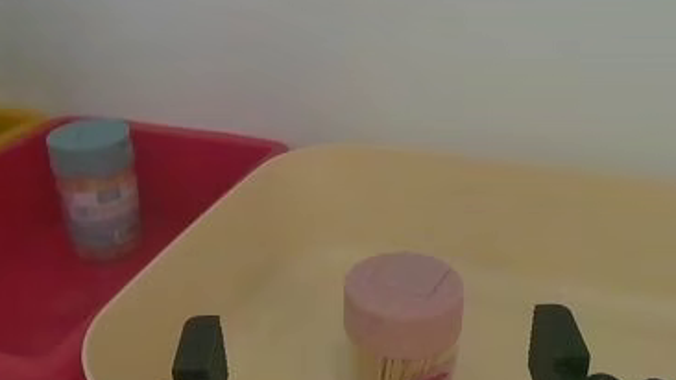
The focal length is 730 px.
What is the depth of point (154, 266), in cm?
31.9
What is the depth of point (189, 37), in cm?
46.9
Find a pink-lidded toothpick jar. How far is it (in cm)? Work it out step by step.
Location: (399, 355)
Opposite edges: (351, 358), (455, 358)
Size in pixels = 455 - 351 = 104 px
True size: about 4.3 cm
Distance = focal length * true size / size in pixels = 730 * 4.3 / 104 = 30.2 cm
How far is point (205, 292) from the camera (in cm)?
36.4
